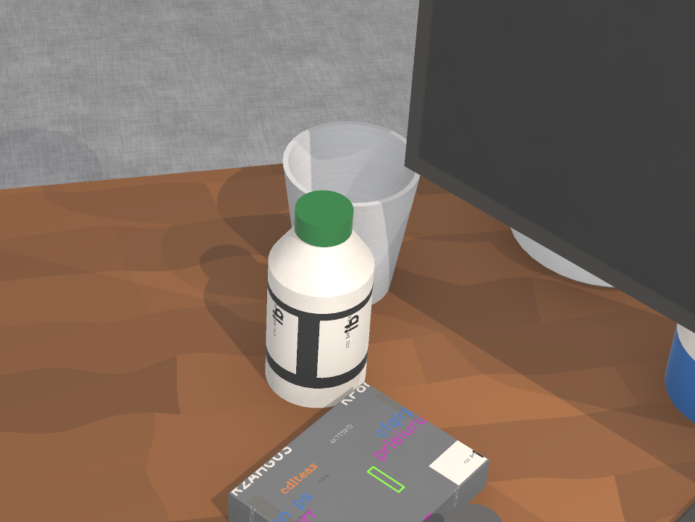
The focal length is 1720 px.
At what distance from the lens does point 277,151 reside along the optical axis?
7.644 ft

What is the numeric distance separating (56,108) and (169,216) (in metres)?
1.372

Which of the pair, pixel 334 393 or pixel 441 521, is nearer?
pixel 441 521

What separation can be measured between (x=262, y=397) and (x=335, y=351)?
5.7 cm

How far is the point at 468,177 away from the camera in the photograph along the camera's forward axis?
33.60 inches

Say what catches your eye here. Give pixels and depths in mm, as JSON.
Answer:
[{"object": "bottle", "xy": [318, 304], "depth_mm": 884}]

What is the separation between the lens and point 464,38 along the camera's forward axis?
0.809m

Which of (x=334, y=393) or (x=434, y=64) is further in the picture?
(x=334, y=393)

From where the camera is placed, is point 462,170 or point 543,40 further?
point 462,170

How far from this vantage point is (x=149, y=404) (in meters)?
0.930

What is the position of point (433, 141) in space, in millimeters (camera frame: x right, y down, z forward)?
(43, -59, 858)

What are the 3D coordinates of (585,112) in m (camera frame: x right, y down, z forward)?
(0.107, -0.067, 0.779)

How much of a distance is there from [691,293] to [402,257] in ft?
0.900

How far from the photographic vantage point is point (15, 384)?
3.070 feet

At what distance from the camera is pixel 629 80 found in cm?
75.2

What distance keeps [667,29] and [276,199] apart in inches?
15.39

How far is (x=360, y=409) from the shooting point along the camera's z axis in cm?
90.3

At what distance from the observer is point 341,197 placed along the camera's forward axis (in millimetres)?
886
